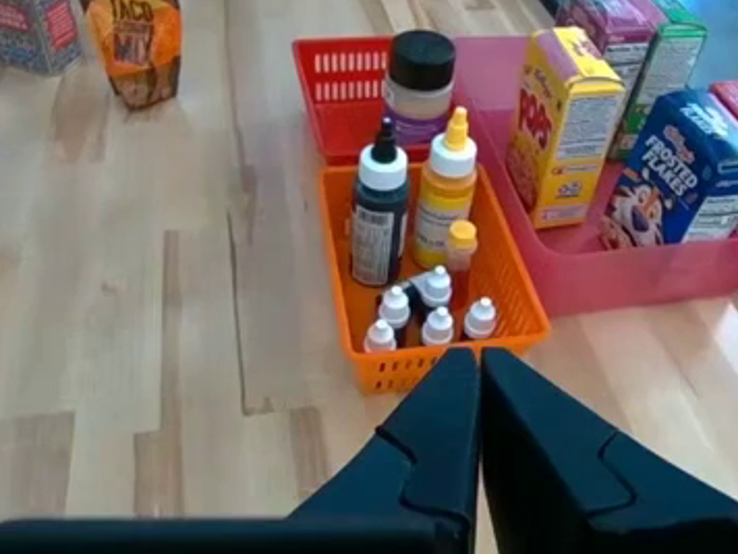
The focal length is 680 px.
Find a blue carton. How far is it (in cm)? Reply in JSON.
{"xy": [695, 171], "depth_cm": 39.4}
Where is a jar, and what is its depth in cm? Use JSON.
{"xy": [419, 75], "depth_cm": 43.9}
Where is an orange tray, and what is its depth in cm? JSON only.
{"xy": [392, 372], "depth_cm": 37.2}
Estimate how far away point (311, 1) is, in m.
0.703
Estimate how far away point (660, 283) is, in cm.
44.2
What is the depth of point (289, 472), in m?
0.358
